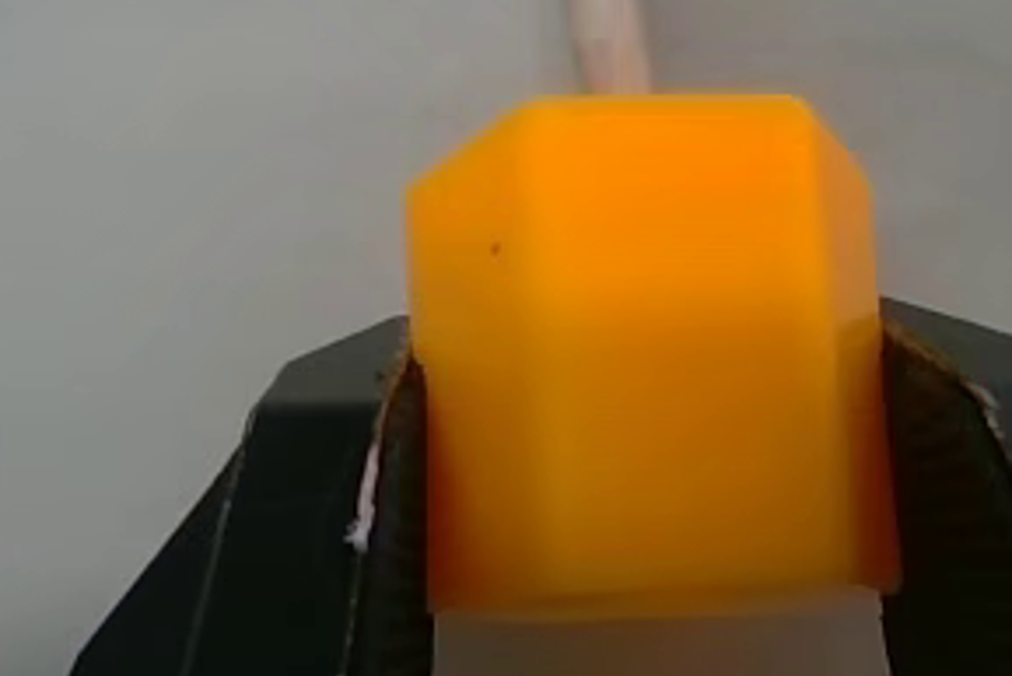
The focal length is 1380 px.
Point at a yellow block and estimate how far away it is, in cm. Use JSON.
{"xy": [639, 341], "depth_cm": 7.8}
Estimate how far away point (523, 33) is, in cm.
11.1
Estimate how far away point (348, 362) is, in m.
0.086
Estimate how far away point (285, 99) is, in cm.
11.1
